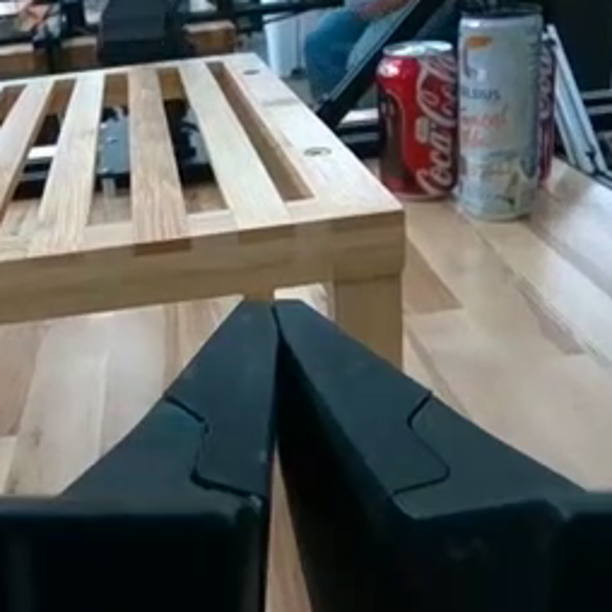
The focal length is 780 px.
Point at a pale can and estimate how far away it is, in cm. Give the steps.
Location: (502, 51)
Edge pixels: (505, 10), (505, 218)
Span in pixels = 218 - 10 = 208 px
Real span: about 15.7 cm
Depth = focal length * real span / span in pixels = 780 * 15.7 / 208 = 58.9 cm
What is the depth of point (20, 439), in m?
0.41
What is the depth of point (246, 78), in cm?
38.2
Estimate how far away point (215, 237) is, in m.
0.20
